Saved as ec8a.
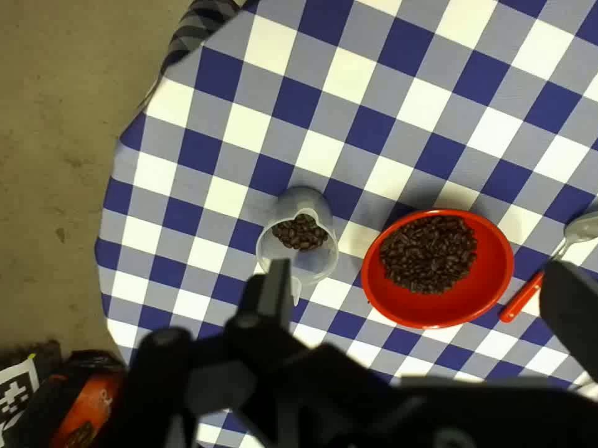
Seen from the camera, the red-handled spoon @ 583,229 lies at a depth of 0.493 m.
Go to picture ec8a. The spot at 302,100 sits 0.464 m from the camera.
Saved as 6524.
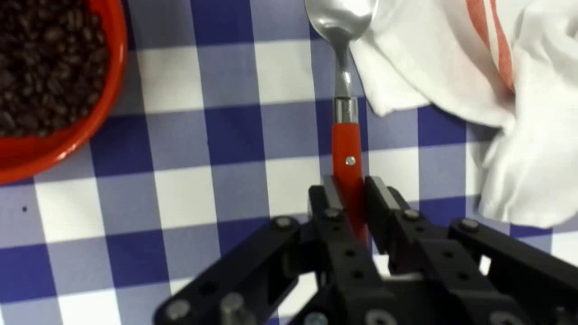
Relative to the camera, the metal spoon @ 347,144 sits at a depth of 0.161 m.
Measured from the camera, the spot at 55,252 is 0.237 m away.
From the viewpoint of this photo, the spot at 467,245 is 0.113 m away.
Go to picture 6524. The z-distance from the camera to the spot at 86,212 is 0.235 m.
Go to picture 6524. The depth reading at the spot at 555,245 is 0.288 m.
